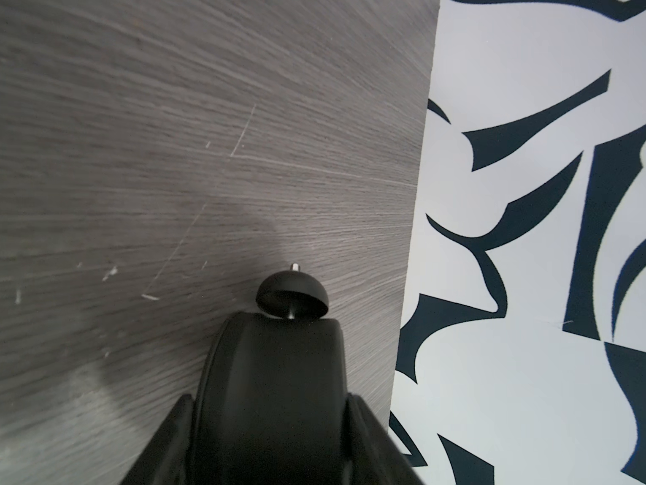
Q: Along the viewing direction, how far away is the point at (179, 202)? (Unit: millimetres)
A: about 107mm
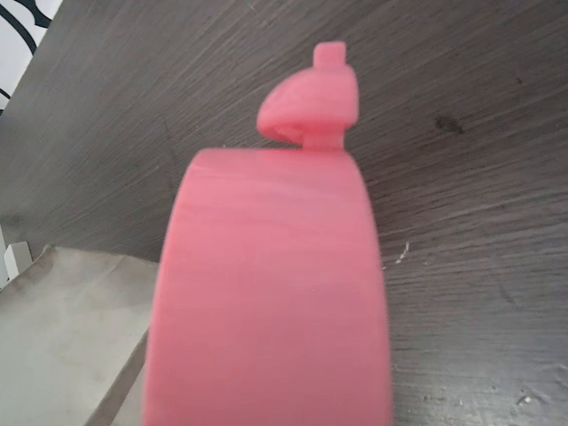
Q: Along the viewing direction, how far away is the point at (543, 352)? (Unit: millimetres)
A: about 142mm
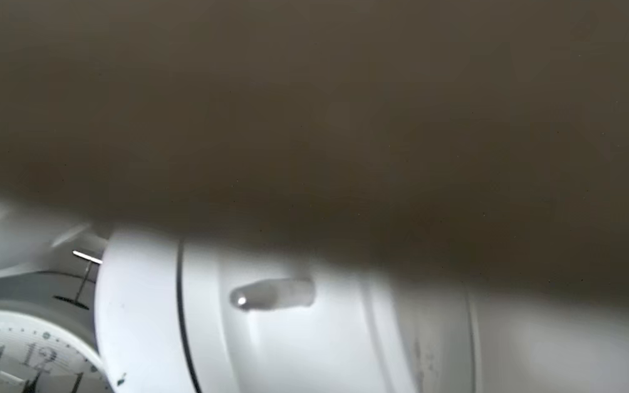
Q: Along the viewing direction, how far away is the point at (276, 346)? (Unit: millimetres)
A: about 111mm
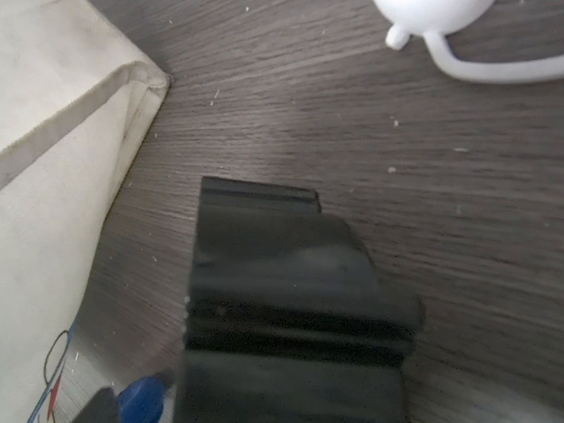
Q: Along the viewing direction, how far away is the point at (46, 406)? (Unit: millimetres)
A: about 191mm
